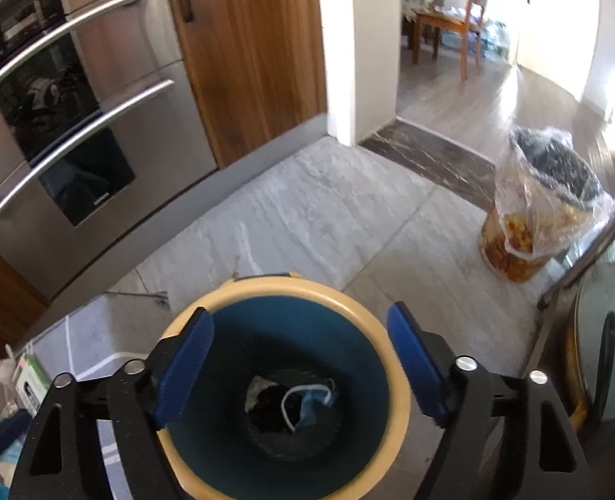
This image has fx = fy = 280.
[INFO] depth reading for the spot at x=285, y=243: 25.9 inches
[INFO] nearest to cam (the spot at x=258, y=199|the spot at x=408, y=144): The spot at x=258, y=199
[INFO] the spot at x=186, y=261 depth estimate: 25.5 inches
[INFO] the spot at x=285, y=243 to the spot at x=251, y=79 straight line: 16.5 inches
